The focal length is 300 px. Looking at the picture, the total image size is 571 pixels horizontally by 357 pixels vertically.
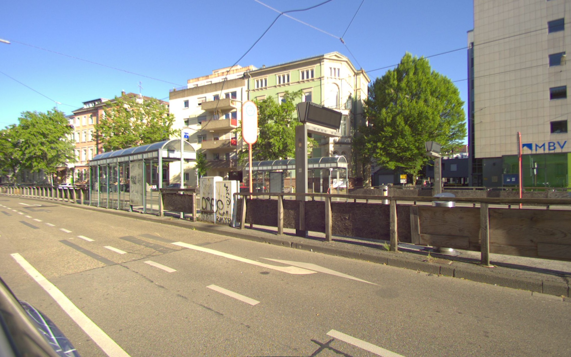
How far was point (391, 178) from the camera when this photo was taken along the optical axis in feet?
163

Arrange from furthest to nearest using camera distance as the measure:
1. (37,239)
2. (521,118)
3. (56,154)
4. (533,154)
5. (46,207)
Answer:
(56,154), (521,118), (533,154), (46,207), (37,239)

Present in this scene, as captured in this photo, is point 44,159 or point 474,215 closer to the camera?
point 474,215

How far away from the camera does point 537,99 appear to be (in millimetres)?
30291

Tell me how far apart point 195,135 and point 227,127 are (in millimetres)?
7387

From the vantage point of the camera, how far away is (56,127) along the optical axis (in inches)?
2159

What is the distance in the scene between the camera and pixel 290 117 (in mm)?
37730

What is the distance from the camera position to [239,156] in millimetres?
34121

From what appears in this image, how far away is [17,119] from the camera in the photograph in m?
53.6

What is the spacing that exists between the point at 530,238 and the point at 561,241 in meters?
0.32

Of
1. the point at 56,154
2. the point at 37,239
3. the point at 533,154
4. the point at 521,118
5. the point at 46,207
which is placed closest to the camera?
the point at 37,239

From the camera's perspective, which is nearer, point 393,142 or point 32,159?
point 393,142

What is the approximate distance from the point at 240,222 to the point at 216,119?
3836 centimetres

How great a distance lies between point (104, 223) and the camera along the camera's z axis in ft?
34.8

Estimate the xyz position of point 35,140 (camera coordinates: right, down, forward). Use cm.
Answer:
(-4223, -624, 5102)

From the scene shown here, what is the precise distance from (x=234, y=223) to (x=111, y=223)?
202 inches

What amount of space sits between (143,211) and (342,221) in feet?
36.7

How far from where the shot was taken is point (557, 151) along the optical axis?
29.2 metres

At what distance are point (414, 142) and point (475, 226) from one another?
29229 millimetres

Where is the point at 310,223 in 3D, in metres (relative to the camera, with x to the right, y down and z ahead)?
(0.68, 1.02, 6.82)

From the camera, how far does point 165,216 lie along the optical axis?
11808 mm

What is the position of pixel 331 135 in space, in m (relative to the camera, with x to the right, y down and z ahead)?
(1.36, -1.11, 8.05)

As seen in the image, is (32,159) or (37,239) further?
(32,159)
